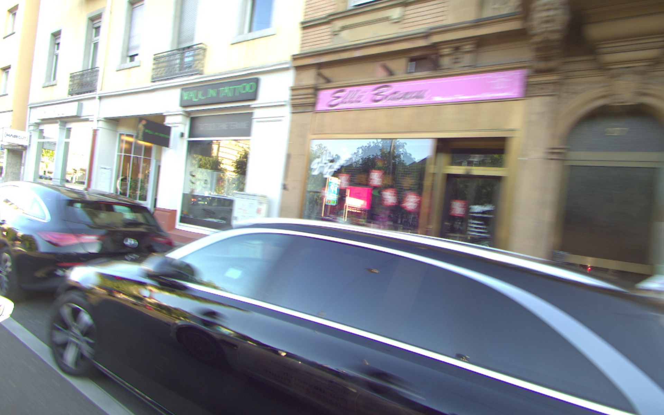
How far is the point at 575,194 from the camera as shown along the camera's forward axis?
16.7 ft

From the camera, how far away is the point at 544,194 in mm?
5000

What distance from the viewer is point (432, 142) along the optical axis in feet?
19.2

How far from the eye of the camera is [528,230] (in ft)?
16.5

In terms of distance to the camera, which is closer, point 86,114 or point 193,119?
point 193,119

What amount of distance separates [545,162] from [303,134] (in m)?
4.54

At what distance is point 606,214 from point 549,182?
876 mm

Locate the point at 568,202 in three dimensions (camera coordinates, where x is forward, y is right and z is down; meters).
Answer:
(5.13, 3.53, -0.20)

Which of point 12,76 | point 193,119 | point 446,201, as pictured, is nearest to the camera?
point 446,201

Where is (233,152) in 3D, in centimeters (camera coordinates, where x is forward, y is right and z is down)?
(1352, -395, -245)

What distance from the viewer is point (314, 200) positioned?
725 cm

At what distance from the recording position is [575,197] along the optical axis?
16.6ft

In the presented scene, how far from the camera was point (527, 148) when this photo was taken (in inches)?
201

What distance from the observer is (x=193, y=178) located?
10355mm

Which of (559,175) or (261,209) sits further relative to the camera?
(261,209)

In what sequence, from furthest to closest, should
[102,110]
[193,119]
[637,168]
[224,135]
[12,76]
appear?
1. [12,76]
2. [102,110]
3. [193,119]
4. [224,135]
5. [637,168]

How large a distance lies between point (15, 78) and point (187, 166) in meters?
14.8

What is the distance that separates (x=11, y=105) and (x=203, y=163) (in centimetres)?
1306

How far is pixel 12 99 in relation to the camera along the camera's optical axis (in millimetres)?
17288

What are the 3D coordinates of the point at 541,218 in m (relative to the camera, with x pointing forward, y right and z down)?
(5.00, 3.05, 0.02)

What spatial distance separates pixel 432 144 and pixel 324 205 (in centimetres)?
308

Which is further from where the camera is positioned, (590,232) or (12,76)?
(12,76)

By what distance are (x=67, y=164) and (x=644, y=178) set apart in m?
18.5
